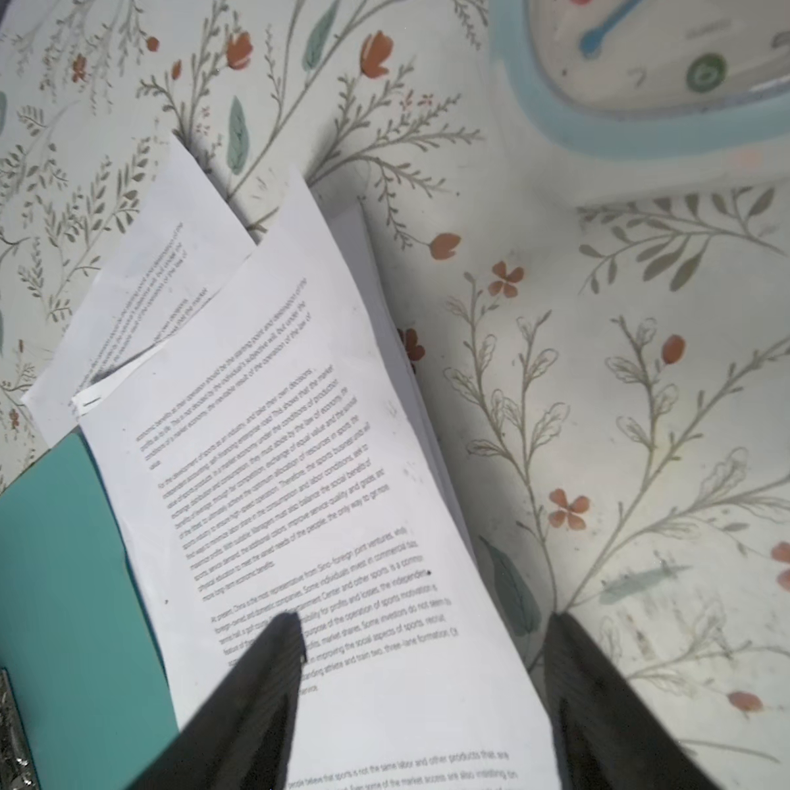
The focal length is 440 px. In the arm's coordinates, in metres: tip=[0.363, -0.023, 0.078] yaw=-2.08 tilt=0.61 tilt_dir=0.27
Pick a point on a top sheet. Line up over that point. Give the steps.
Top sheet: at (293, 446)
Where the gripper would land: (508, 526)
Error right in the image: about -0.098 m
Error up in the image: about 0.020 m
Image right, in the arm's axes = (cos(yaw), sin(yaw)) = (cos(-2.08), sin(-2.08)) = (-0.487, -0.873)
Image up, in the arm's axes = (-sin(yaw), cos(yaw)) = (0.873, -0.487)
Move = error right * image right + error up * image up = -0.098 * (-0.487, -0.873) + 0.020 * (0.873, -0.487) = (0.065, 0.076) m
Target = tip + move = (0.363, -0.023) + (0.065, 0.076) = (0.428, 0.053) m
Length of the move = sqrt(0.065^2 + 0.076^2) = 0.100 m
Lined up before the move (within 0.02 m)? 0.100 >= 0.02, so no
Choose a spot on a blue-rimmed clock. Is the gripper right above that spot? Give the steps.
Blue-rimmed clock: at (705, 90)
Where the gripper would land: (508, 526)
Error right in the image: about 0.054 m
Error up in the image: about 0.110 m
Image right, in the arm's axes = (cos(yaw), sin(yaw)) = (cos(-2.08), sin(-2.08)) = (-0.487, -0.873)
Image up, in the arm's axes = (-sin(yaw), cos(yaw)) = (0.873, -0.487)
Move = error right * image right + error up * image up = 0.054 * (-0.487, -0.873) + 0.110 * (0.873, -0.487) = (0.070, -0.101) m
Target = tip + move = (0.363, -0.023) + (0.070, -0.101) = (0.433, -0.124) m
Length of the move = sqrt(0.070^2 + (-0.101)^2) = 0.123 m
Lined up (within 0.02 m)? 0.123 >= 0.02, so no
